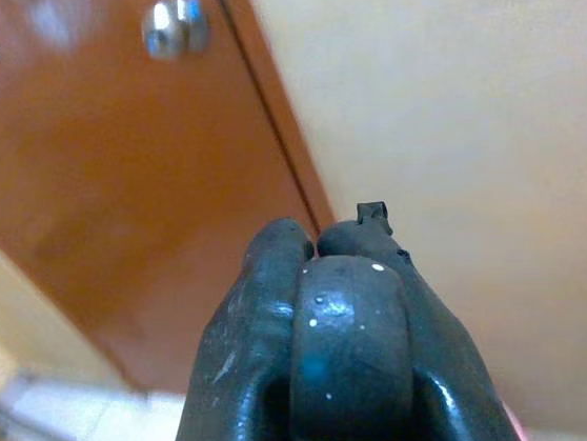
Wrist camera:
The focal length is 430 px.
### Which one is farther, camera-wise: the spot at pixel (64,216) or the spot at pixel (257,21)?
spot at pixel (64,216)

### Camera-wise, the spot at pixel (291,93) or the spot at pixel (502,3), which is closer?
spot at pixel (502,3)

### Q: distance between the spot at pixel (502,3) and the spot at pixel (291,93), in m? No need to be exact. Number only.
0.23

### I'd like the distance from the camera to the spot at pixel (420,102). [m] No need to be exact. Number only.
0.45

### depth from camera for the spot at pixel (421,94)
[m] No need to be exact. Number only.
0.44

